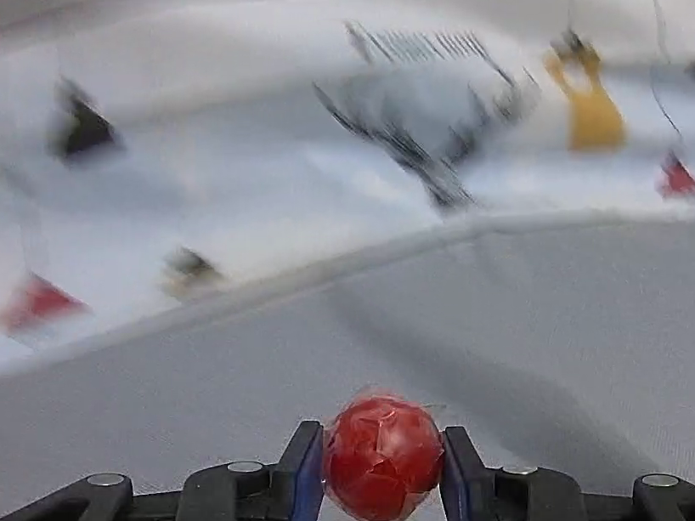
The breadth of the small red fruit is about 0.025 m.
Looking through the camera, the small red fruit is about 0.125 m away.
